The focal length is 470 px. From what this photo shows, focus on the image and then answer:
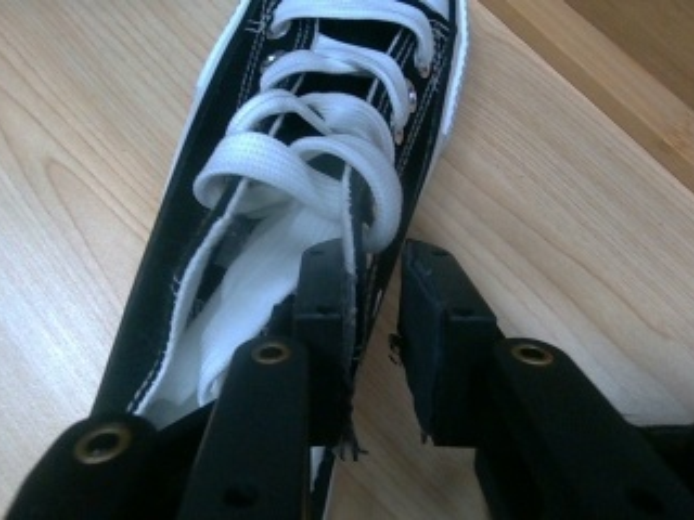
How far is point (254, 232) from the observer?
117 millimetres

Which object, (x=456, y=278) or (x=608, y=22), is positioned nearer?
(x=456, y=278)

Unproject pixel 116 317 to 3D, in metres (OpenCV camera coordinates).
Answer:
(-0.081, 0.020, 0.162)

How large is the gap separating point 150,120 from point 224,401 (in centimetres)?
15.7

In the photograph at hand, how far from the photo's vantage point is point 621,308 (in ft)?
0.59

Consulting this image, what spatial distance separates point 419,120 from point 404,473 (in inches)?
4.58

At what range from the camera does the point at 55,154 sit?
17.6 centimetres

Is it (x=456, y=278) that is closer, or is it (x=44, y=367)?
(x=456, y=278)

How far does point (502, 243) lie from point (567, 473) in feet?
0.46

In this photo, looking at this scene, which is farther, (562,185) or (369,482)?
(562,185)

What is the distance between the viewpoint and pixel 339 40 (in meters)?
0.14

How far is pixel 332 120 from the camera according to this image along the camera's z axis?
121mm

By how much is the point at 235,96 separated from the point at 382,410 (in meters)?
0.11

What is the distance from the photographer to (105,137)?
180 millimetres

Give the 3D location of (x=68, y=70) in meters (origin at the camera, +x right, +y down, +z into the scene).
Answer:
(-0.114, -0.078, 0.187)

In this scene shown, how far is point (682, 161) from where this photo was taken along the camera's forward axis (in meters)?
0.19

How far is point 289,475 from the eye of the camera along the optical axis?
0.165 feet
